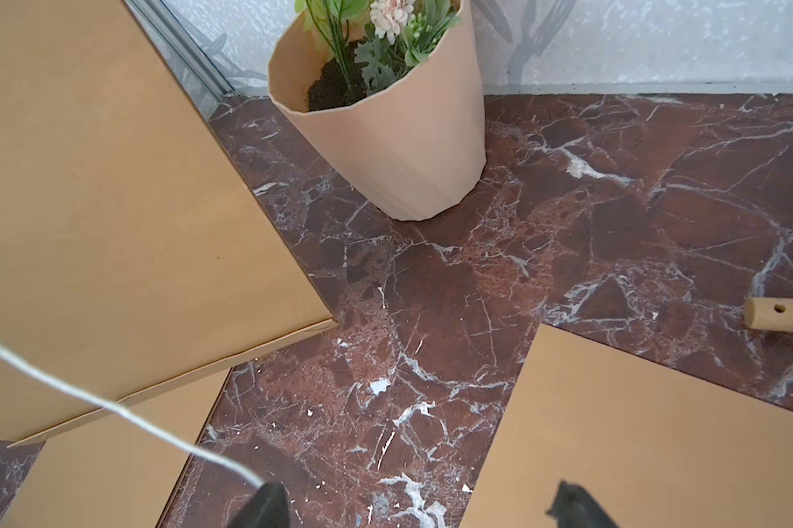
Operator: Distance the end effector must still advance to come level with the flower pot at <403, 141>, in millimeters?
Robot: 313 millimeters
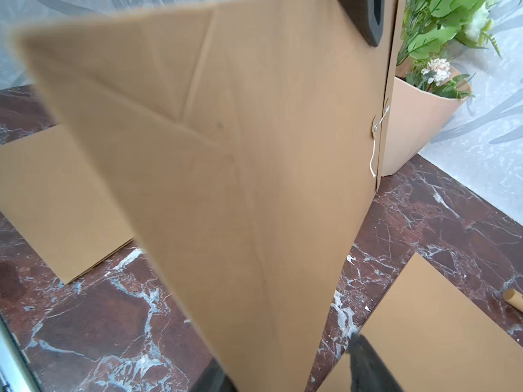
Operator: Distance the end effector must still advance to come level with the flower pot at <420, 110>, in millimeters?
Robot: 333 millimeters
